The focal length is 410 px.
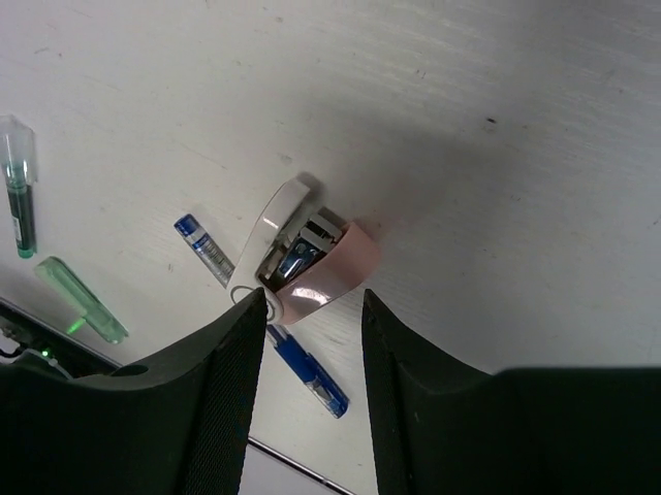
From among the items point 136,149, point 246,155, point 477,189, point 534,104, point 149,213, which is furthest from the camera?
point 149,213

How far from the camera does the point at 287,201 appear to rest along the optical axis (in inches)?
5.37

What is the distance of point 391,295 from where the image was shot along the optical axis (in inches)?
6.65

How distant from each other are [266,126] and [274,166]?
1.6 cm

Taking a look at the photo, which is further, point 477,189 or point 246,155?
point 246,155

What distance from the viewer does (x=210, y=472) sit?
8.0 centimetres

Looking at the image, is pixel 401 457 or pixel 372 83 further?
pixel 372 83

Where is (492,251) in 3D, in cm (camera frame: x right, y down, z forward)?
(5.4, -0.1, 13.5)

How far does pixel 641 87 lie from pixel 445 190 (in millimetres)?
53

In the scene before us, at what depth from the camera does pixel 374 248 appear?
0.144 meters

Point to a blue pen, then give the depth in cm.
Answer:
(303, 366), 22.6 cm

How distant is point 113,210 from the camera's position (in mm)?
218

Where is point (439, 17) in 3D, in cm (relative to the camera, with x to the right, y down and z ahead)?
(2.7, -5.8, 9.8)

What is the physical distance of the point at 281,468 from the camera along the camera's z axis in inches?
14.85

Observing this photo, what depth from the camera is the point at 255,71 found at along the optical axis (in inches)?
5.07

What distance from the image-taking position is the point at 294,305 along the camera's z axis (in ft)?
0.515
